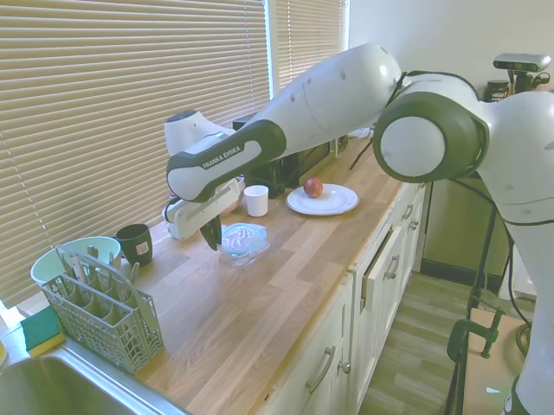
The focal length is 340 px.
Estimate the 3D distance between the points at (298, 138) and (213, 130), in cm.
22.2
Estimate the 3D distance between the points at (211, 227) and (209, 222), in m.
0.02
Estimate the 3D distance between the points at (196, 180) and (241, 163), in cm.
9.5
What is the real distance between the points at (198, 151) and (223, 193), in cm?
24.2
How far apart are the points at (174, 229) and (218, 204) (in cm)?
12.6
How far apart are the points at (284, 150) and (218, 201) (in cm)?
34.4
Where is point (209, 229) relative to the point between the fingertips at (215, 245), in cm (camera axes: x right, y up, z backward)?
-0.4, 4.5, 5.0
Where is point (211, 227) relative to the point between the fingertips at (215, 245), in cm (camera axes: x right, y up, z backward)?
0.0, 5.0, 4.7
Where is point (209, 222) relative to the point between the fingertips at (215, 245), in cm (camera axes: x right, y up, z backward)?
-0.2, 6.3, 5.7
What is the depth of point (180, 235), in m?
0.75
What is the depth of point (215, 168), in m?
0.56
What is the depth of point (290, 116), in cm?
49.0
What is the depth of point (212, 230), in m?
0.83
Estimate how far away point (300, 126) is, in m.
0.49
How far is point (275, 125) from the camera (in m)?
0.49
